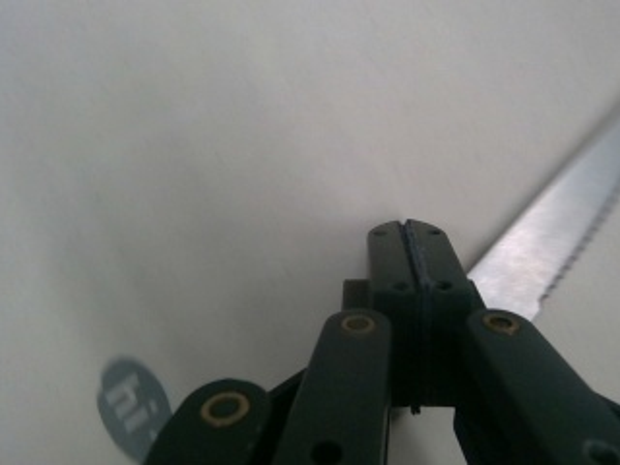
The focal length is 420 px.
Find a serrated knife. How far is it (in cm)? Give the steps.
Location: (580, 217)
Edge pixels: (562, 167), (611, 209)
Size in the image = sqrt((611 - 562)^2 + (209 - 167)^2) = 65 px
Physical size: about 1.7 cm
Distance from the camera = focal length * physical size / size in the image = 420 * 1.7 / 65 = 11.0 cm
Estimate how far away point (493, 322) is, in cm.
7.1
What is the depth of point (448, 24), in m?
0.115
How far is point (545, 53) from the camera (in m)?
0.114
